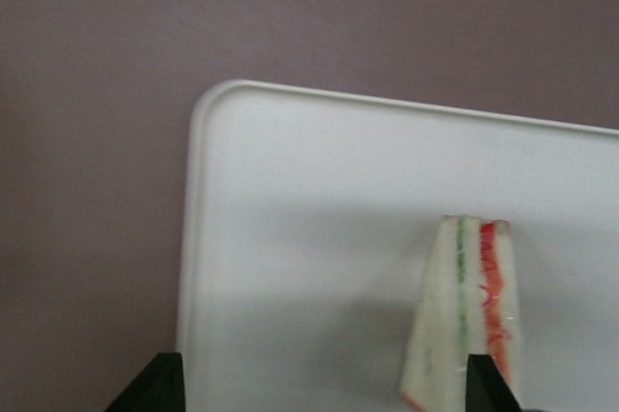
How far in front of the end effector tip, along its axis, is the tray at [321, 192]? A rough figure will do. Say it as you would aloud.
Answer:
eighteen centimetres
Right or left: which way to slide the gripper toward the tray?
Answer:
left
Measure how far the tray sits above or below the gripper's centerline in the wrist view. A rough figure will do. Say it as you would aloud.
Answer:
up three centimetres
